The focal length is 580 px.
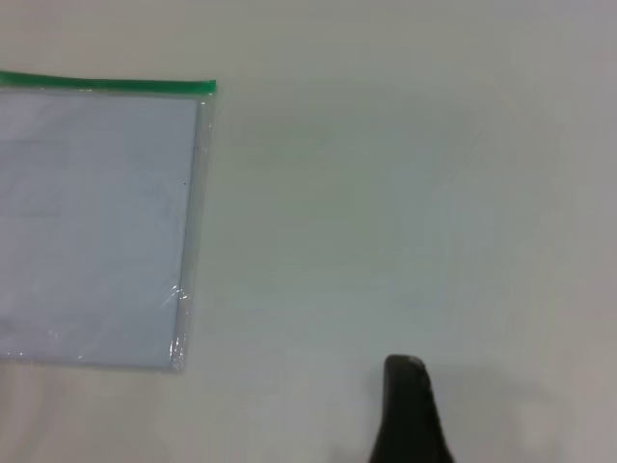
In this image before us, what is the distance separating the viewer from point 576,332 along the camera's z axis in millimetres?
436

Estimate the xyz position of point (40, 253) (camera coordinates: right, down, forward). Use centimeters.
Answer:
(-20.6, 1.3, 46.4)

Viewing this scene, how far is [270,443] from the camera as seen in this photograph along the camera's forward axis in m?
0.424

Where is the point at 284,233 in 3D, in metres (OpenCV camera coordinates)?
(-0.015, -0.002, 0.461)

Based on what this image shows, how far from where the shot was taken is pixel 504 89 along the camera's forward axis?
485 mm

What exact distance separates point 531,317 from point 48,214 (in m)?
0.382

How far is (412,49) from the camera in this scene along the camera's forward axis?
496 mm

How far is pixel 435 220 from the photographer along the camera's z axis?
1.509ft

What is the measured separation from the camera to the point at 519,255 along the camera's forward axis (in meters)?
0.451

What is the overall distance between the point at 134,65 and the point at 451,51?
268 mm

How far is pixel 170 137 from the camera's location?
0.484m

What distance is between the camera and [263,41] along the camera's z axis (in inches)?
19.79

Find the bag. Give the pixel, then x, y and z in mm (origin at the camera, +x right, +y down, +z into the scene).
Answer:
[95, 222], at (-165, -11, 468)

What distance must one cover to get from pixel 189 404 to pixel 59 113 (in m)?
0.262

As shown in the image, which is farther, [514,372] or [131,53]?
[131,53]

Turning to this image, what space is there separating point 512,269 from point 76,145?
361 millimetres

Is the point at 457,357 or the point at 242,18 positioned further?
the point at 242,18
